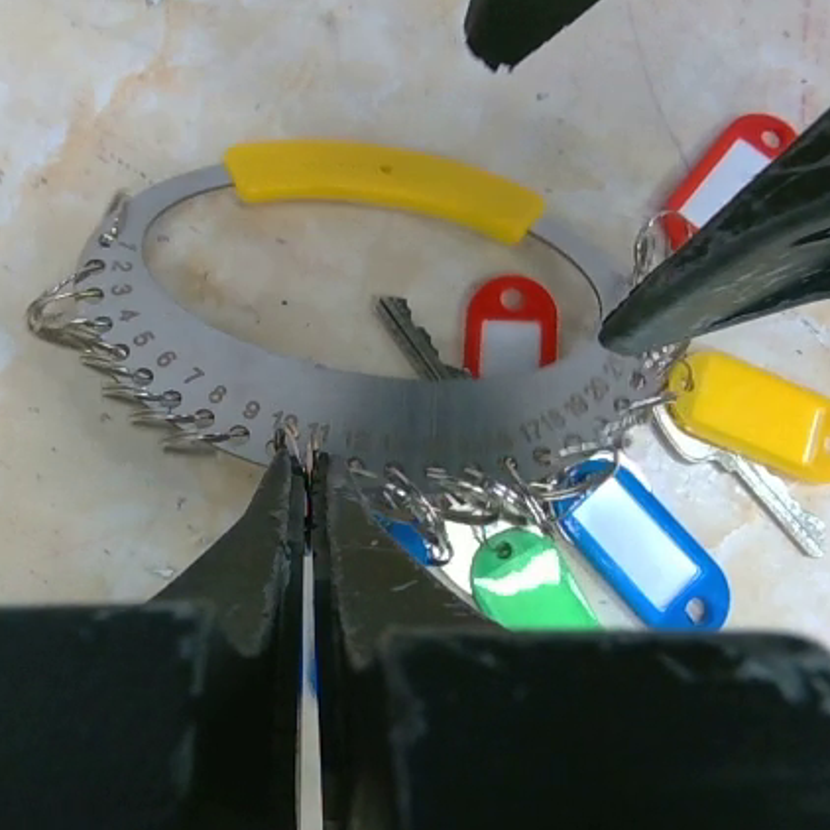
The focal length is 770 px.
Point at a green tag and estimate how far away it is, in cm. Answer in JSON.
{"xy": [524, 587], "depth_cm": 17.4}
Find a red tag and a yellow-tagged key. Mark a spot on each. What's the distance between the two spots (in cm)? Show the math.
Red tag: pixel (510, 315), depth ≈ 19.2 cm
Yellow-tagged key: pixel (738, 406), depth ≈ 18.4 cm
Gap across the image ≈ 5.8 cm
Depth gap = 19.2 − 18.4 = 0.8 cm
Total distance = √(gap across the image² + depth gap²) = √(5.8² + 0.8²) = 5.9 cm
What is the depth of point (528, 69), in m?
0.21
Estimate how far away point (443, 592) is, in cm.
8.3
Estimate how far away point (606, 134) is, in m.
0.20
